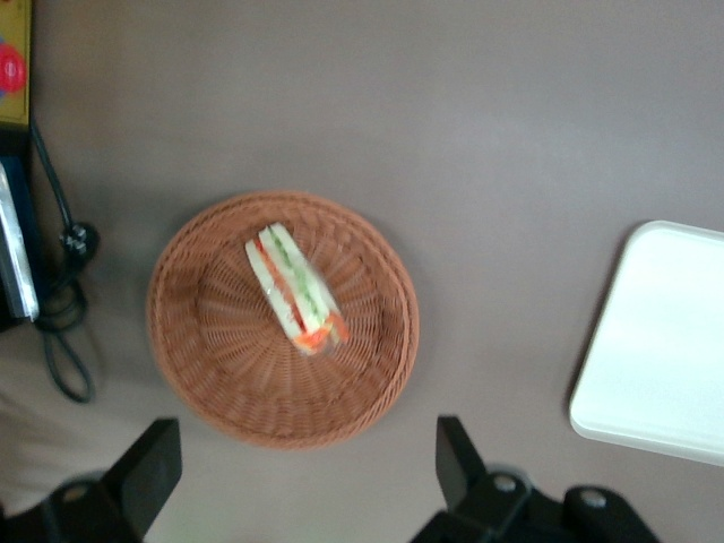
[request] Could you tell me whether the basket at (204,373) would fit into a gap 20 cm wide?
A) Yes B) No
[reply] B
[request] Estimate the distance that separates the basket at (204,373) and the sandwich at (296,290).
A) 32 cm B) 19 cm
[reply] B
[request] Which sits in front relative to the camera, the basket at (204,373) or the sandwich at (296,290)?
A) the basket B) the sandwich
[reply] B
